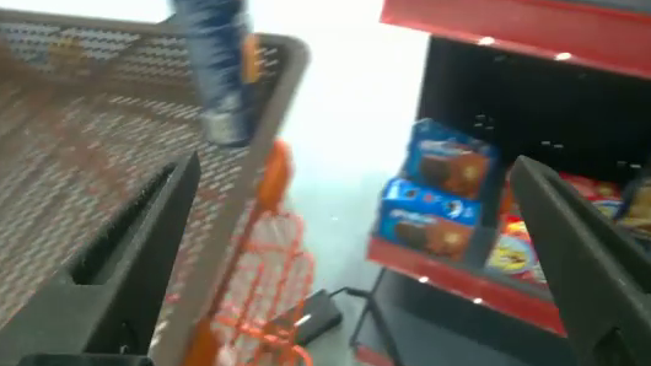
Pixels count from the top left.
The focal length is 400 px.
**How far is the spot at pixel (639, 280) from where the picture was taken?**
84 millimeters

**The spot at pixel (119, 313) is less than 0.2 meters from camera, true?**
yes

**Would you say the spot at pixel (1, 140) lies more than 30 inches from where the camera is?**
no

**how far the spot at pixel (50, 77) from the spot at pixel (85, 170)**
180 millimeters

